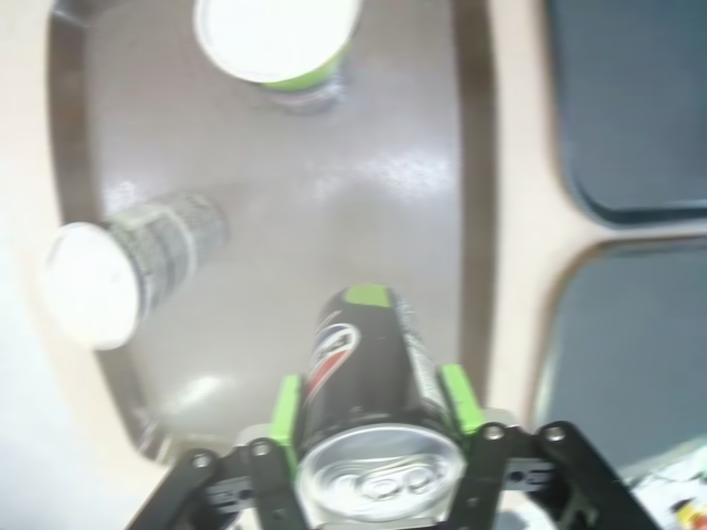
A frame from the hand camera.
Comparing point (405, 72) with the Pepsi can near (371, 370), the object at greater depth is point (405, 72).
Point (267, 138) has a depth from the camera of 9.1 inches.
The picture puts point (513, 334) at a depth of 10.8 inches.
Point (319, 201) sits 9.6 inches from the camera.
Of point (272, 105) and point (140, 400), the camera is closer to point (272, 105).
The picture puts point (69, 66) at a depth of 8.0 inches.
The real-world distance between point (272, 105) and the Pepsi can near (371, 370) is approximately 6.9 inches.
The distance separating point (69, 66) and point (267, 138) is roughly 6.4 inches.
